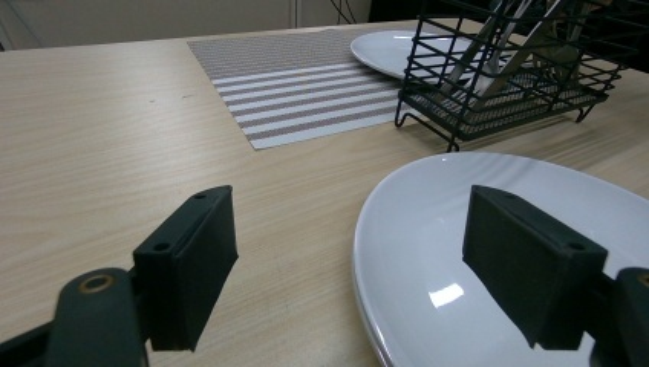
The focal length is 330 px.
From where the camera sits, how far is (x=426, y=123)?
0.967ft

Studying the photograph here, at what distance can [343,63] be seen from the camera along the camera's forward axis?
43.2cm

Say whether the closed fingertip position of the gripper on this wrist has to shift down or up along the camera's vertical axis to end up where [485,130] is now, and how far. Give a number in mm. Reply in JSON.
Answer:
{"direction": "up", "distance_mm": 47}

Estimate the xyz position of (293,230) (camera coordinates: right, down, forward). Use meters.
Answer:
(-0.018, 0.028, 0.199)

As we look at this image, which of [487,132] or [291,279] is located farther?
[487,132]

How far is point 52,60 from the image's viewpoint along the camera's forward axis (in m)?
0.379

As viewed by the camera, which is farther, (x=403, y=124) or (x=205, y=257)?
(x=403, y=124)

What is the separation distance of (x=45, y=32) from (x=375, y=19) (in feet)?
4.542

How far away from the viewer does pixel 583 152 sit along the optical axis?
0.963 ft

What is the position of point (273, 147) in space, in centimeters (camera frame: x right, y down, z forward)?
(-4.1, -2.9, 26.7)

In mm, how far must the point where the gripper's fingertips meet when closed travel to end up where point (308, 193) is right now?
115

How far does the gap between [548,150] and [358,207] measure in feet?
0.646

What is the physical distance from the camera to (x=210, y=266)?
0.079 meters

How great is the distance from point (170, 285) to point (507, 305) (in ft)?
0.254

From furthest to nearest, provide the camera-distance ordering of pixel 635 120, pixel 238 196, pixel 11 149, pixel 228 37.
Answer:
pixel 228 37 → pixel 635 120 → pixel 11 149 → pixel 238 196

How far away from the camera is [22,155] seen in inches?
9.38

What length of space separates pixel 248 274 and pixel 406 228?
9.1cm

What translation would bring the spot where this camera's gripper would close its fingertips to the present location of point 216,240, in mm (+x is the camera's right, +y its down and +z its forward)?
(-36, 7, -31)

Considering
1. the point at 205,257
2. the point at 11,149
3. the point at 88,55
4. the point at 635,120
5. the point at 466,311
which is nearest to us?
the point at 205,257

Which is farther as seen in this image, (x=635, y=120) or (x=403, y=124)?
(x=635, y=120)

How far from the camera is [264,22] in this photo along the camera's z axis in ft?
5.393

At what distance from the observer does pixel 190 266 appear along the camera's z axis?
69 millimetres

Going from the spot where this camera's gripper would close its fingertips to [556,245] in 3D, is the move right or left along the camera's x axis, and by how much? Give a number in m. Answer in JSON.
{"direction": "right", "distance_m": 0.038}

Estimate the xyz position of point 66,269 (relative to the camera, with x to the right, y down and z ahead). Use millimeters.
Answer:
(-131, 44, 167)

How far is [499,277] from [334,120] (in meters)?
0.243

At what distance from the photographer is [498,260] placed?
8.5 centimetres

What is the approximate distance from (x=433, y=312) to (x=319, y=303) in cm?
5.5
